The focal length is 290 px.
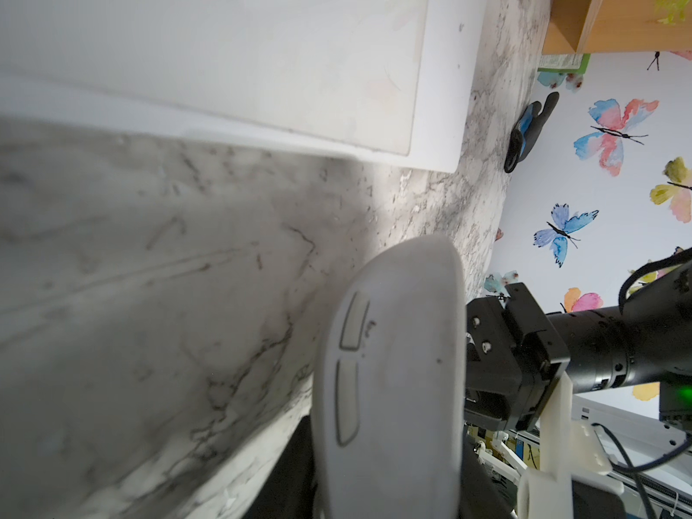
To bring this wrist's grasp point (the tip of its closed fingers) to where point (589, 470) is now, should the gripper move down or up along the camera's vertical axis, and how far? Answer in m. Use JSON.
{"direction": "down", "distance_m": 0.047}

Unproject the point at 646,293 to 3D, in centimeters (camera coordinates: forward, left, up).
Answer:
(16.1, -18.5, -1.9)

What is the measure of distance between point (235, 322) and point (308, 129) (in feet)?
0.17

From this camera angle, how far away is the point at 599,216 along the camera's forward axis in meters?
0.61

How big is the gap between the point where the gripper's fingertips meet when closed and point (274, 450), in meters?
0.04

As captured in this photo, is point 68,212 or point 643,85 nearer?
point 68,212

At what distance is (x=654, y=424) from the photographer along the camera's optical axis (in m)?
0.34

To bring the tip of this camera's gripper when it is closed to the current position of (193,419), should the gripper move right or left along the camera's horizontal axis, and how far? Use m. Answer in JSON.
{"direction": "left", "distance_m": 0.048}

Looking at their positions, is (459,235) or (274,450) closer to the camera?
(274,450)

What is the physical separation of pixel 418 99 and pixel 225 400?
12.3cm

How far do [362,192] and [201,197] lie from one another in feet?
0.22

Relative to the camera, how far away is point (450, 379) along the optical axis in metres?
0.06

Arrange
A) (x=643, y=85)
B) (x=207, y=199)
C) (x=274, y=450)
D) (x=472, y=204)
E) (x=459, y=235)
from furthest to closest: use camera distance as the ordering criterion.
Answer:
(x=643, y=85), (x=472, y=204), (x=459, y=235), (x=274, y=450), (x=207, y=199)

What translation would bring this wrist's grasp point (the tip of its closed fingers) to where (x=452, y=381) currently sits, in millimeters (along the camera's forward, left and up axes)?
(-32, -14, 27)

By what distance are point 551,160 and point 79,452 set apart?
843mm

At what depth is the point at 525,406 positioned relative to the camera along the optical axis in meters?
0.17

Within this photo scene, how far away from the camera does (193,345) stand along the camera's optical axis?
0.237 ft

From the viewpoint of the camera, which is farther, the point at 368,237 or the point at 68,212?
the point at 368,237

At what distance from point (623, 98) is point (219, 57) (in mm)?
847

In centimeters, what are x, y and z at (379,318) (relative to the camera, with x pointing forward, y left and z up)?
(7.1, -0.8, -1.4)

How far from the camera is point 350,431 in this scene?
63 mm

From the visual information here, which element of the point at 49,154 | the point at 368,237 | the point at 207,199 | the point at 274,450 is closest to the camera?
the point at 49,154

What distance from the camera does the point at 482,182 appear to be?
0.35m

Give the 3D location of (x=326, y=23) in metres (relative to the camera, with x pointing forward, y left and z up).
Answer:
(0.071, 0.004, 0.052)

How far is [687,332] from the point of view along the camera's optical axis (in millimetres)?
131

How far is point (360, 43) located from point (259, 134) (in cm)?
4.3

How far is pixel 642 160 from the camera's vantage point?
1.839ft
